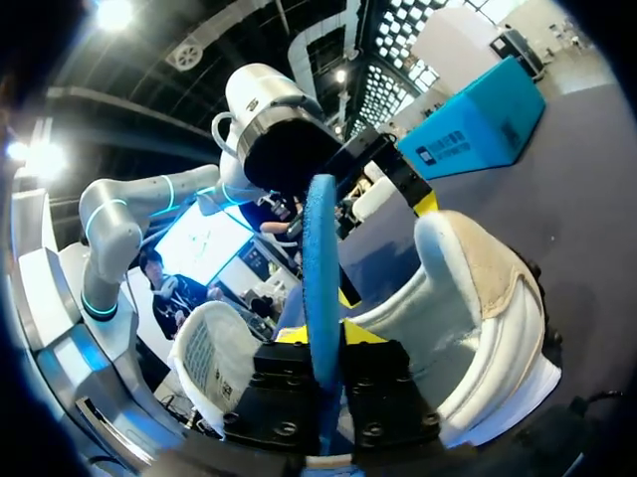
What's the distance to the spot at (204, 120) from the camera position? Give it in inches. 158.4 inches
distance from camera to the spot at (240, 267)? Give it in inches. 162.3 inches
Tell me the distance from the viewpoint to the spot at (307, 100). Give it in inches. 7.7 inches
